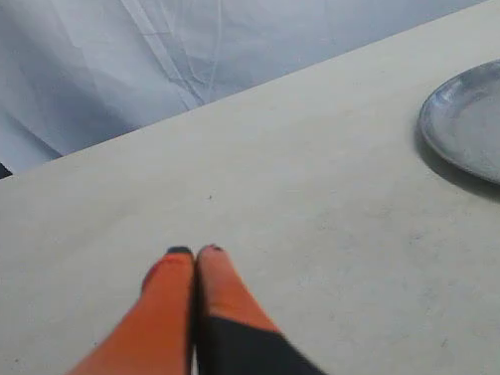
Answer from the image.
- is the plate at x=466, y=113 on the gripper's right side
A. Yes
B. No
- A
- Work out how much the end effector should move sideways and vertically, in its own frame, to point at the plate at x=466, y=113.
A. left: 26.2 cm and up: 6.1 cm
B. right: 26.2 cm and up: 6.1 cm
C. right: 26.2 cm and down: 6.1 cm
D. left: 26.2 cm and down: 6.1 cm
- C
